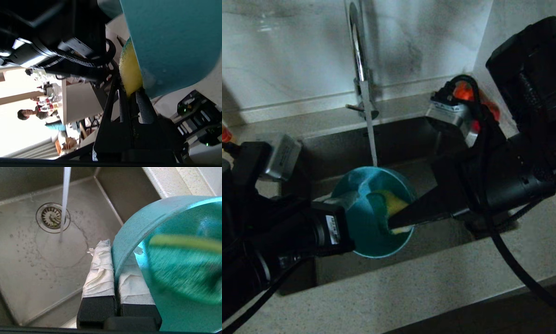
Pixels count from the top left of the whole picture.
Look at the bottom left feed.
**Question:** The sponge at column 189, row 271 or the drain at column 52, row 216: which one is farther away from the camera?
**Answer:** It's the drain.

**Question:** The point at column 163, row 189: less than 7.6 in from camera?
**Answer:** no

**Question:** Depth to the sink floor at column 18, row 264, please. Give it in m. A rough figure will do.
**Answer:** Estimated at 0.43 m.

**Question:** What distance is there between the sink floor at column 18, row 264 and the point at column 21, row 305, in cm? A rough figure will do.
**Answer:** Around 12 cm, point to point.

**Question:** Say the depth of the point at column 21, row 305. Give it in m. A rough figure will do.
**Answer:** Approximately 0.40 m.

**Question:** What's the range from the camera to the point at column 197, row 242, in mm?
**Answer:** About 168 mm from the camera.

